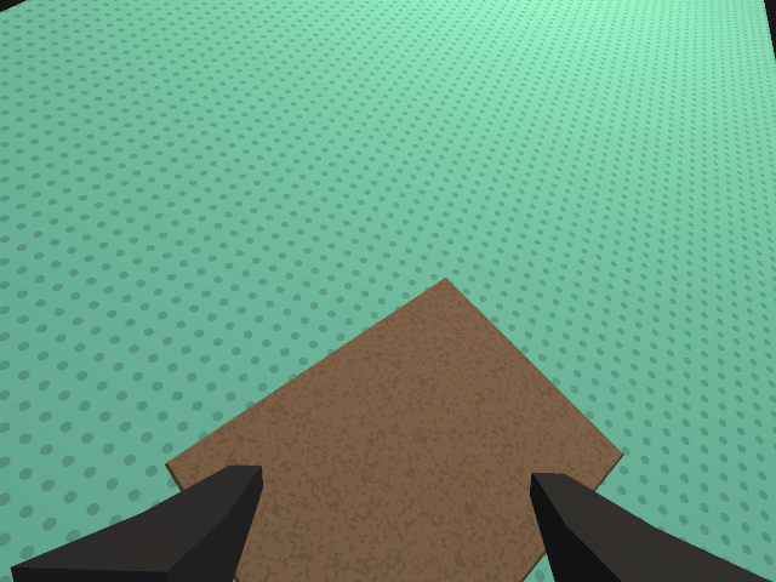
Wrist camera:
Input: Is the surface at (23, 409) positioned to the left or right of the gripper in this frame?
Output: left
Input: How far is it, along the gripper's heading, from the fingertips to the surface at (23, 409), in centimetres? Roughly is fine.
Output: roughly 5 cm
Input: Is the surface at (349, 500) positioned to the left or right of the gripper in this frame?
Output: left
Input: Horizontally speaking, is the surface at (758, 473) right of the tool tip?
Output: yep
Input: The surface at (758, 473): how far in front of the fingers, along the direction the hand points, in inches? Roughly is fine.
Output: roughly 3 in
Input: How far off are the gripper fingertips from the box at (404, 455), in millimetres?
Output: roughly 17 mm
